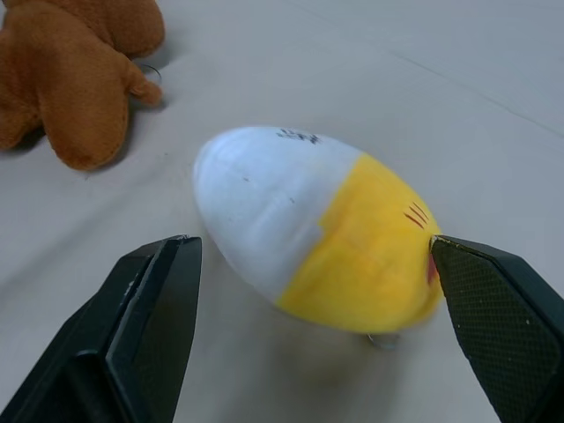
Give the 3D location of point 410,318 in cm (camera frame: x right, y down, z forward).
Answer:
(4.0, 3.3, 10.5)

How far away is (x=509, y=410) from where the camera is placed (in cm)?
6.8

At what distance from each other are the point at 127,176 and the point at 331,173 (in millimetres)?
98

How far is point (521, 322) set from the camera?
0.213 feet

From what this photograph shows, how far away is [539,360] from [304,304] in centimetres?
5.6

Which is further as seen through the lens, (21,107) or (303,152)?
(21,107)

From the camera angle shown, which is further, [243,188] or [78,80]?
[78,80]

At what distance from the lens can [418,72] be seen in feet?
0.728

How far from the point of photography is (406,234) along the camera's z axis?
105 mm

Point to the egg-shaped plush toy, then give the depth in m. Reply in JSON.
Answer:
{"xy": [308, 225], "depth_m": 0.099}

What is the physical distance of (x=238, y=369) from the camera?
0.341 feet

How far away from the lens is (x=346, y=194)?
0.103 m

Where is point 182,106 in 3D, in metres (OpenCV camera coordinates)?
(-0.049, -0.055, 0.180)

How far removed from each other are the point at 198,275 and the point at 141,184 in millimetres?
72

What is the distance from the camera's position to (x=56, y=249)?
0.133 meters

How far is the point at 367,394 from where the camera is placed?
0.377 ft

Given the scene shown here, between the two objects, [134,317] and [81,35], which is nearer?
[134,317]
